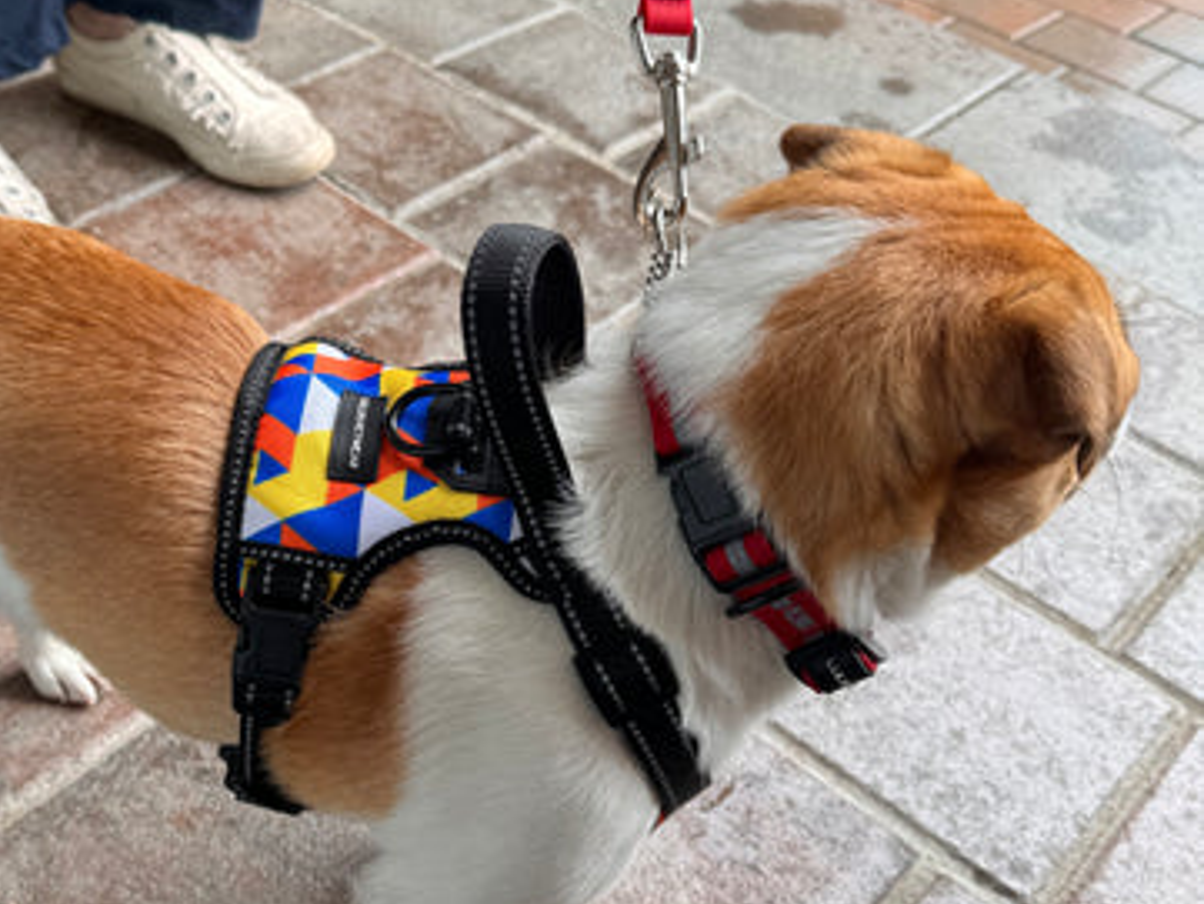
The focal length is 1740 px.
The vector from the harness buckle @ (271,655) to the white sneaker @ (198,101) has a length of 32in.
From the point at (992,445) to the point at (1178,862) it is 21in.
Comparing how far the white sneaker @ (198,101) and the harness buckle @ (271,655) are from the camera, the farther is the white sneaker.
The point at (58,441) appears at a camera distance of 28in.
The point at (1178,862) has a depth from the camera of 40in.
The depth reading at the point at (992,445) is 23in.
